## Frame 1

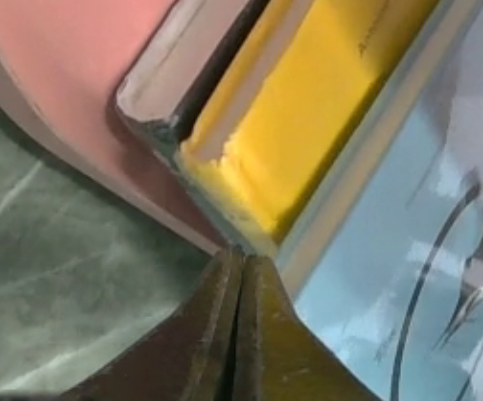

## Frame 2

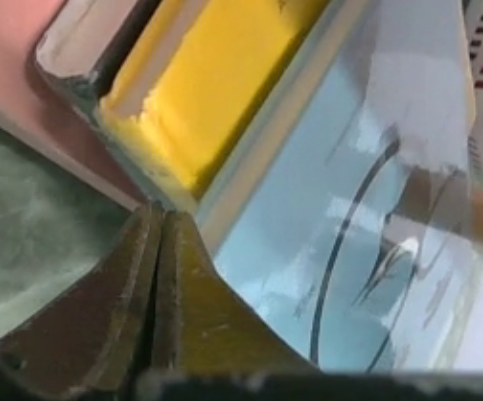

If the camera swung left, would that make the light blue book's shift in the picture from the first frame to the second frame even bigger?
No
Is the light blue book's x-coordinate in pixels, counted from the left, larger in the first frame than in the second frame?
Yes
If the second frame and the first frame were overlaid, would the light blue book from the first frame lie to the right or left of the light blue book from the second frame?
Right
